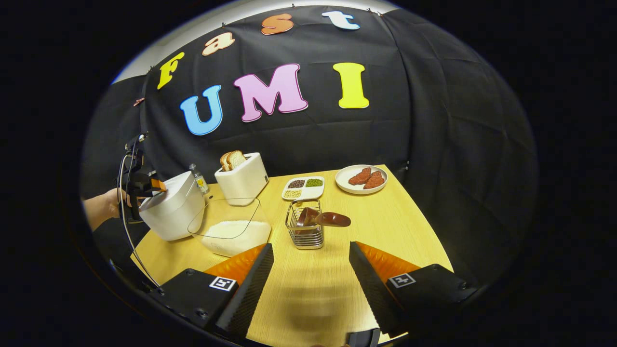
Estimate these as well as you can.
### Is the surface at [274, 250] more than 60 cm from where the picture was taken?
no

### Which is the far one, the surface at [232, 131] or the surface at [332, 260]?
the surface at [232, 131]

### Please report the distance between the lens and the surface at [424, 124]. (in cm)
61.3 cm

